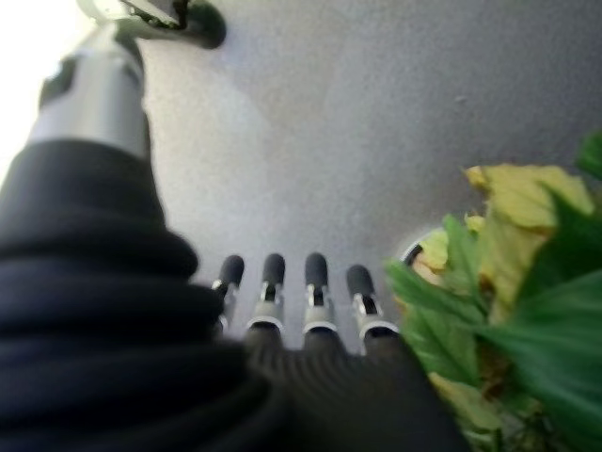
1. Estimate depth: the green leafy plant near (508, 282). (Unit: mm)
203 millimetres
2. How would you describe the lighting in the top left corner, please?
Very bright and overexposed
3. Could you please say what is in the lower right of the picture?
It is a leafy plant with green and yellowing leaves.
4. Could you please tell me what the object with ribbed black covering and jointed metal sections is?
Part of a robotic hand
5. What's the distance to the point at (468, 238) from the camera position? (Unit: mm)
331 millimetres
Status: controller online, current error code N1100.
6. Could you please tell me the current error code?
The current error code is N1100.
